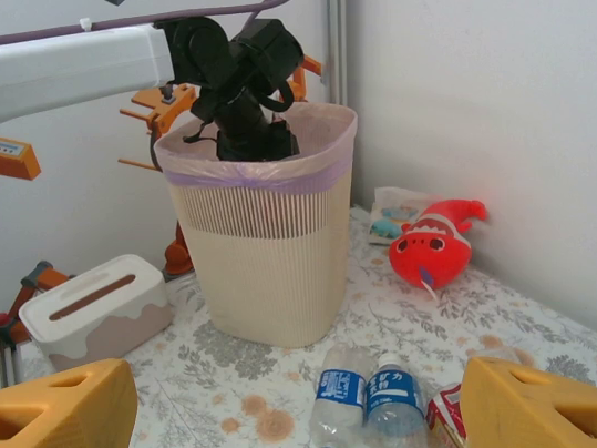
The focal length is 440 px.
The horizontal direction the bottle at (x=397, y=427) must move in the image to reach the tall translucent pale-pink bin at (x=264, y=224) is left.
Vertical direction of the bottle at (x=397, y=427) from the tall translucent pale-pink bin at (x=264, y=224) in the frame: down
